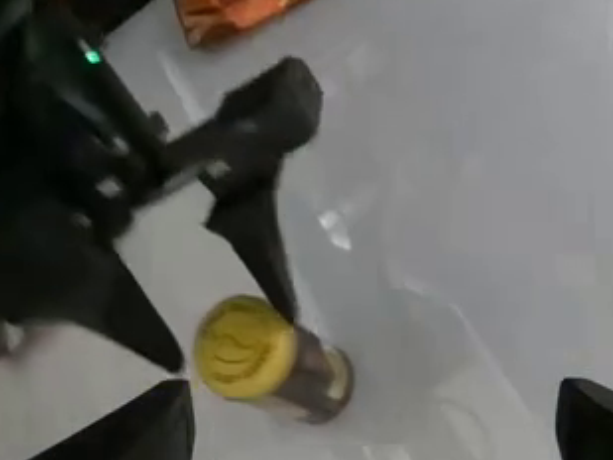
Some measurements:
<question>How wide is the tan-lidded jar, so I know how far to open the claw? Measure in meters. Tell me briefly.</question>
<answer>To fit around the tan-lidded jar, the fingers should spread 0.040 metres.</answer>
<question>Need depth of the tan-lidded jar from the camera. Measure in meters. Tell me briefly.</question>
<answer>Relative to the camera, the tan-lidded jar sits at a depth of 0.294 metres.</answer>
